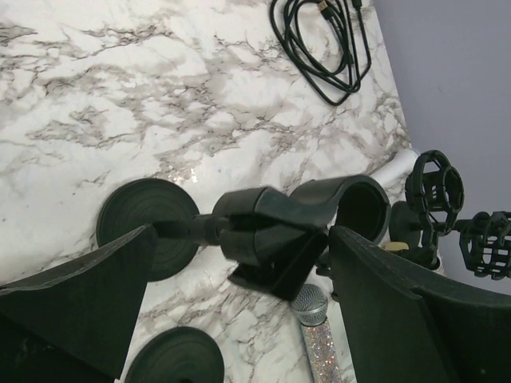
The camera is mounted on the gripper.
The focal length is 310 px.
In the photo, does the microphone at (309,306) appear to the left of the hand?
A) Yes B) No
B) No

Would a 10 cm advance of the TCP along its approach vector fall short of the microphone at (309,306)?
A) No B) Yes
A) No

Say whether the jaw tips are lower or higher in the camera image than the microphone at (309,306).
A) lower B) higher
B) higher

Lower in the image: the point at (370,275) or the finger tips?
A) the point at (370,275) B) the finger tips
A) the point at (370,275)

